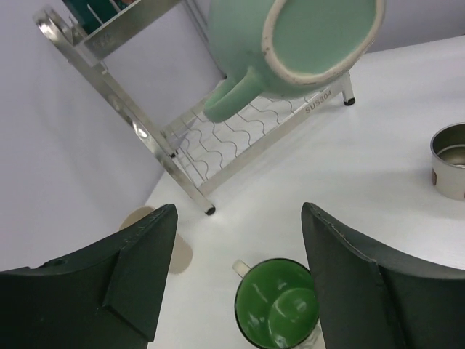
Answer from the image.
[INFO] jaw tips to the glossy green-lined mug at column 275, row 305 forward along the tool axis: 3.8 centimetres
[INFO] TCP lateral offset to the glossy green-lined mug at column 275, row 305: 5.4 centimetres right
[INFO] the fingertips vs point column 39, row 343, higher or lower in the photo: higher
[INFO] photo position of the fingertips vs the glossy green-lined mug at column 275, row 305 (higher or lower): higher
